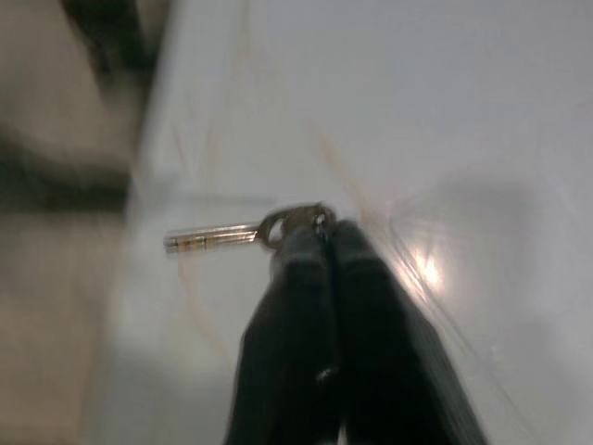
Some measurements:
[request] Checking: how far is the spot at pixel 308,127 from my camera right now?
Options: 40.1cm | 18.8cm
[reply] 18.8cm
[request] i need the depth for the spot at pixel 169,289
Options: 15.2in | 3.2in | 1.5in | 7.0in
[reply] 7.0in
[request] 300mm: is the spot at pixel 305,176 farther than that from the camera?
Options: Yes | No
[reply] No
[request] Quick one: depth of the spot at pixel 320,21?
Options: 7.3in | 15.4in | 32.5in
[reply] 7.3in
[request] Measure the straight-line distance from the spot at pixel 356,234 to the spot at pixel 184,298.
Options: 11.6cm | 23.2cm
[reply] 11.6cm
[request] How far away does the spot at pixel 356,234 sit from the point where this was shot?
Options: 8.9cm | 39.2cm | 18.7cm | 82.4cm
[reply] 8.9cm
